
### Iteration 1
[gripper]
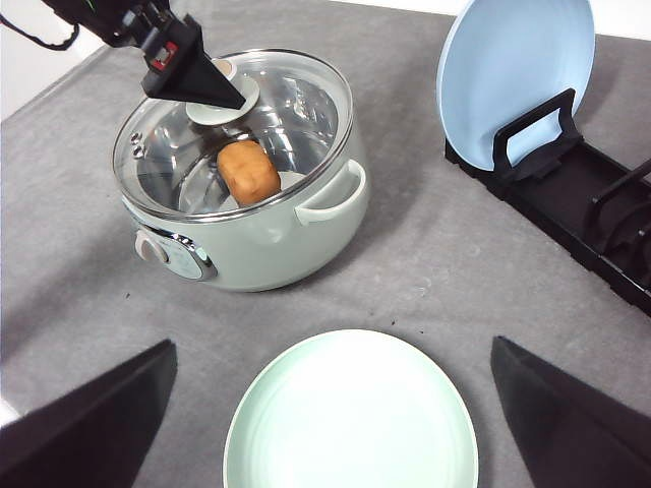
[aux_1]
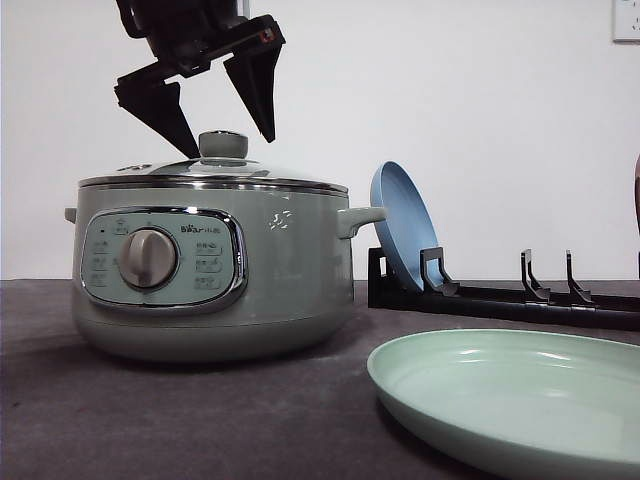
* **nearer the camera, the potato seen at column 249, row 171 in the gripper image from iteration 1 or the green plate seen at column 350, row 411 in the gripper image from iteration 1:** green plate

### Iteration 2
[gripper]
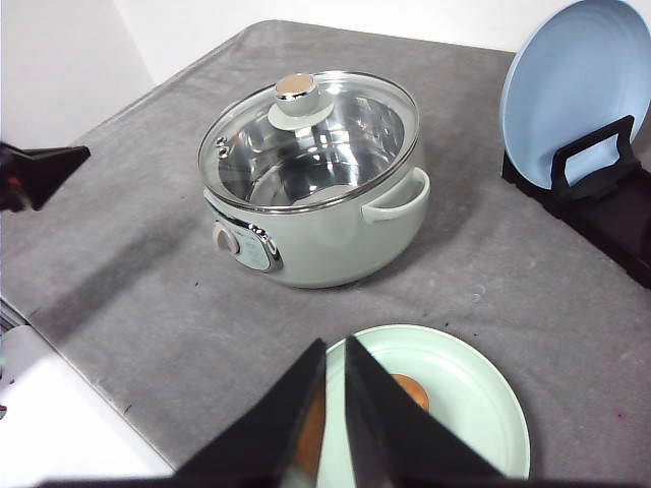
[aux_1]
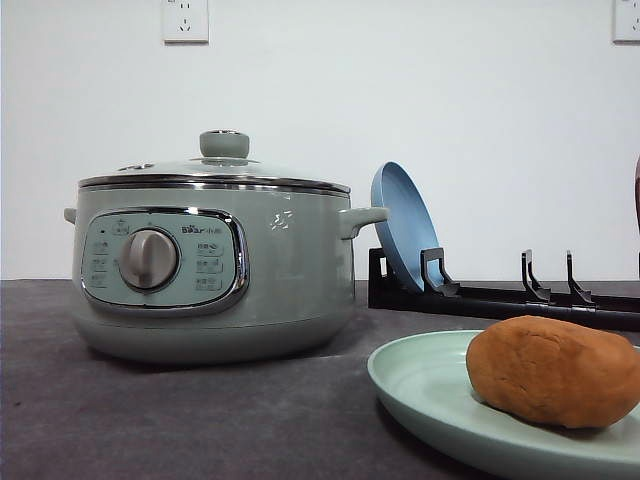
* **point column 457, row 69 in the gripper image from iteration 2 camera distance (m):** 0.78
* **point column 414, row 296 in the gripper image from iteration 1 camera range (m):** 0.46
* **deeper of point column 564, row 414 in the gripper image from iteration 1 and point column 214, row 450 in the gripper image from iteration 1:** point column 214, row 450 in the gripper image from iteration 1
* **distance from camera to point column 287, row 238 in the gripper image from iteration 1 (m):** 0.41
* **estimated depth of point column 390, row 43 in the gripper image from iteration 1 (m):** 0.73
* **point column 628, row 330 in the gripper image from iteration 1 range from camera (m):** 0.40
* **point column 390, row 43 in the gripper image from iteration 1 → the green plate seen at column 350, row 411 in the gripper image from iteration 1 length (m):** 0.57
